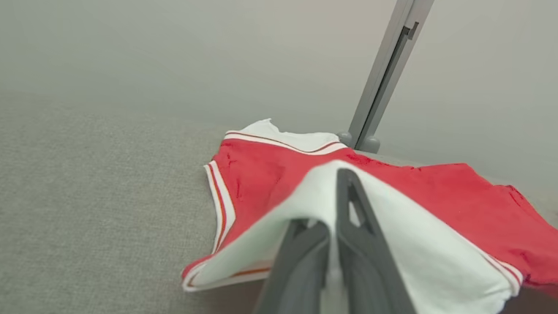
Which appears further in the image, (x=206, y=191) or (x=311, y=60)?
(x=311, y=60)

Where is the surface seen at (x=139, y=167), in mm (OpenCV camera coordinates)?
(-131, 10, 367)

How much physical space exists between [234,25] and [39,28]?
1.131 ft

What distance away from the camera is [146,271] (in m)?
0.27

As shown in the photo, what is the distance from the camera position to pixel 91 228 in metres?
0.30

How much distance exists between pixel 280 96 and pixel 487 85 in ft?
1.48

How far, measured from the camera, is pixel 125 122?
0.44 m

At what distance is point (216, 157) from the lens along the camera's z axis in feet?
1.30

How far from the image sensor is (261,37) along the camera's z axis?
0.68 meters

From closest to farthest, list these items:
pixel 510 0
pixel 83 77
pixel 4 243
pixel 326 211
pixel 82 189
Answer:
pixel 326 211, pixel 4 243, pixel 82 189, pixel 510 0, pixel 83 77

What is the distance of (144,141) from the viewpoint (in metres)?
0.41

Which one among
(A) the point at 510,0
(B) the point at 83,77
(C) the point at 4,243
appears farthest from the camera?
(B) the point at 83,77

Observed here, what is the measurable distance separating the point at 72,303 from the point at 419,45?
0.67m

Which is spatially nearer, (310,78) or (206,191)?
(206,191)

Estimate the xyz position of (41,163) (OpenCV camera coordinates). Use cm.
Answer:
(-20.8, 0.6, 34.9)

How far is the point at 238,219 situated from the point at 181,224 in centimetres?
4.5

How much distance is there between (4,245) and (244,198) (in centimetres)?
17.4

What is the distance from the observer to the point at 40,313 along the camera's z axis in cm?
23.8

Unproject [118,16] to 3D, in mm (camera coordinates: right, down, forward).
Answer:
(-280, -249, 679)

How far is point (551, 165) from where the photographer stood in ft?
2.67

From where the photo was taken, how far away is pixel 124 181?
346 mm

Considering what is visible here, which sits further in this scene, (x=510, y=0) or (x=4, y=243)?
(x=510, y=0)

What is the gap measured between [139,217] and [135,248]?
3.3 centimetres
